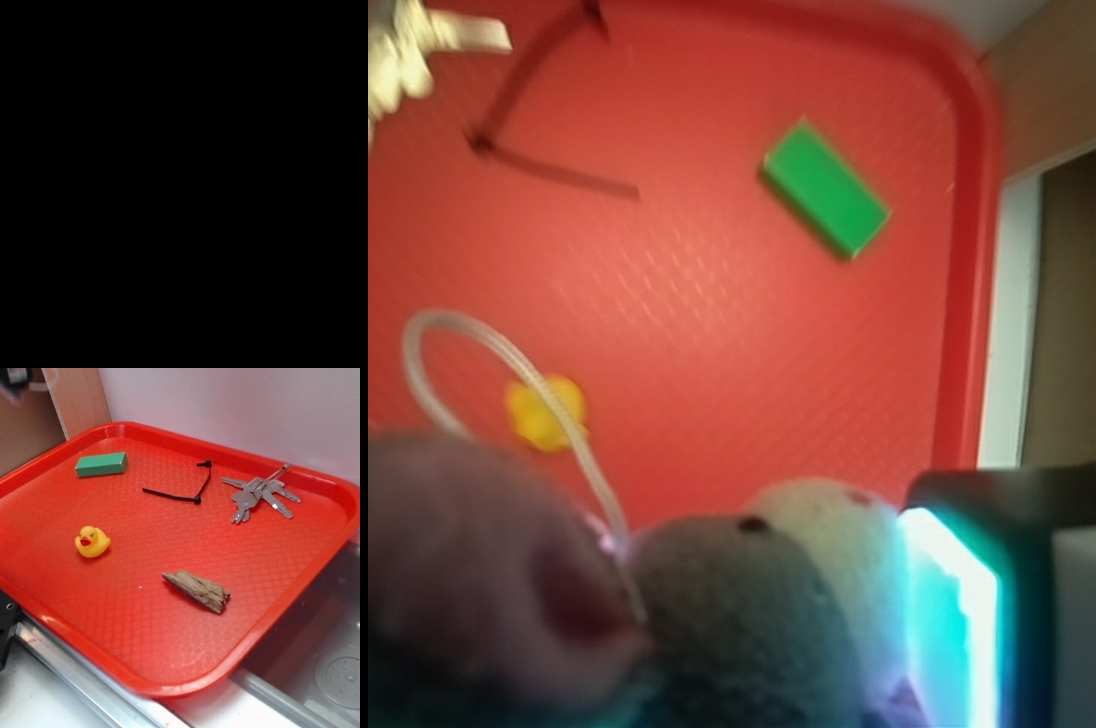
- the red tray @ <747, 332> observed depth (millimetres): 251
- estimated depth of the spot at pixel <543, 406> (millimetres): 236
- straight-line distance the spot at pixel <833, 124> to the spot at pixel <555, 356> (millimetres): 181
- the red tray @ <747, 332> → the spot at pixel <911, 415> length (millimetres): 100
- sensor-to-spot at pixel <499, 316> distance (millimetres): 233
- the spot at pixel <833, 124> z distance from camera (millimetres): 252
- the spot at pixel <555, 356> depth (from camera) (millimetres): 238
